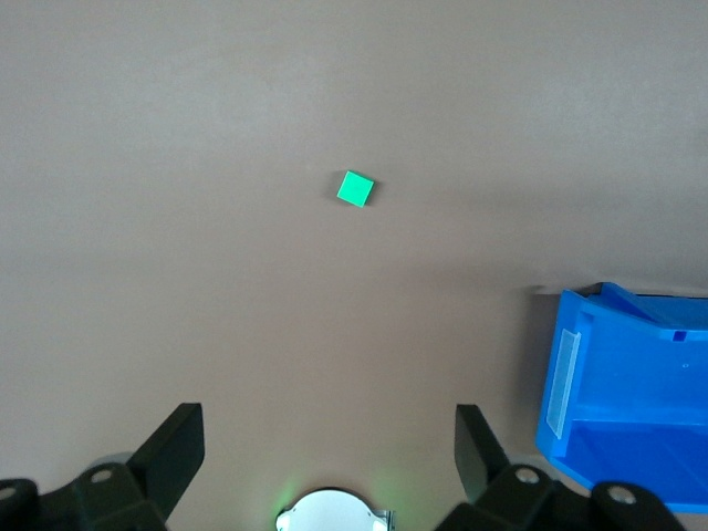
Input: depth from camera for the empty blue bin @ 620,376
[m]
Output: The empty blue bin @ 620,376 sits about 0.627 m away.
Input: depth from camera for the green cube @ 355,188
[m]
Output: The green cube @ 355,188 sits about 0.551 m away.
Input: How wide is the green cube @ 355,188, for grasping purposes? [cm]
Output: 3.7 cm
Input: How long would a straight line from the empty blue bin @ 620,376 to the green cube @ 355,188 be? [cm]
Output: About 47.6 cm apart.
